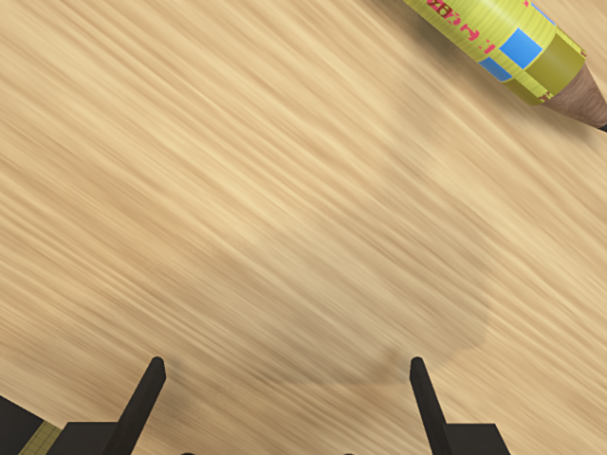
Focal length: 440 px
what's the real distance pixel (457,371) to pixel (263,246)
Answer in millimeters.

91

Compute the depth of pixel (432,192) in camera coordinates. Answer in millimeters.

146

Under 100 mm from the camera, pixel (457,371)? (yes/no)

no

What's the 3D distance pixel (432,192) to pixel (59,367), in millimeters?

160

the depth at pixel (4,109), in millimeters?

141

Can you estimate how far pixel (474,228) is from pixel (462,365), in millimeters?

57

Tell me: pixel (59,367) or pixel (474,228), which is nearer the camera?

pixel (474,228)

